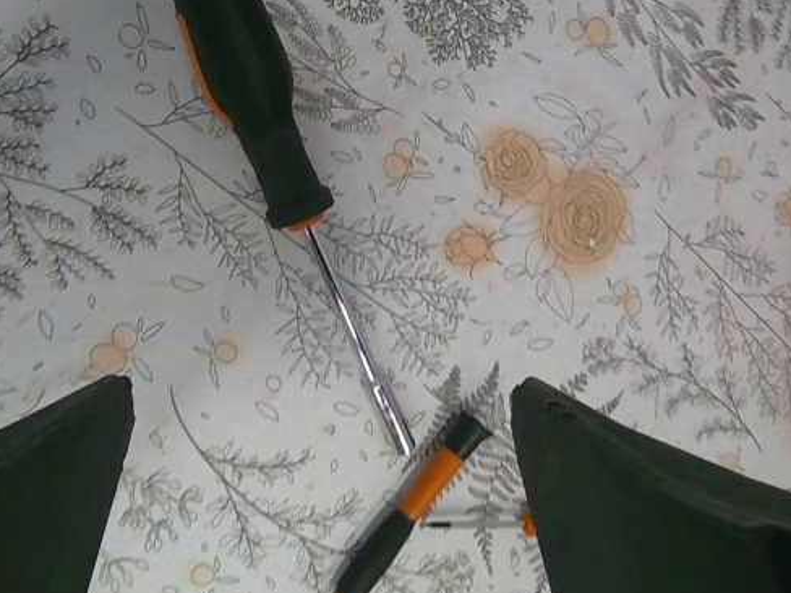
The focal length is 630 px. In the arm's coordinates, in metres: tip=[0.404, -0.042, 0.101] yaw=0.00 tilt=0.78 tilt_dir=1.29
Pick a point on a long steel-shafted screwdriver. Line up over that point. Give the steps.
Long steel-shafted screwdriver: pixel (239, 59)
Going straight down, the gripper lands at: (256, 332)
Offset right in the image ≈ -0.009 m
Offset up in the image ≈ 0.092 m
Image right, in the arm's axes = (cos(yaw), sin(yaw)) = (cos(0.00), sin(0.00)) = (1.000, 0.000)
Image up, in the arm's axes = (-sin(yaw), cos(yaw)) = (0.000, 1.000)
Move = offset right × image right + offset up × image up = -0.009 × (1.000, 0.000) + 0.092 × (0.000, 1.000) = (-0.009, 0.092) m
Target = tip + move = (0.404, -0.042) + (-0.009, 0.092) = (0.395, 0.050) m
Distance to move = √((-0.009)² + 0.092²) = 0.092 m
Lined up to begin with (within 0.02 m)? 0.092 ≥ 0.02, so no
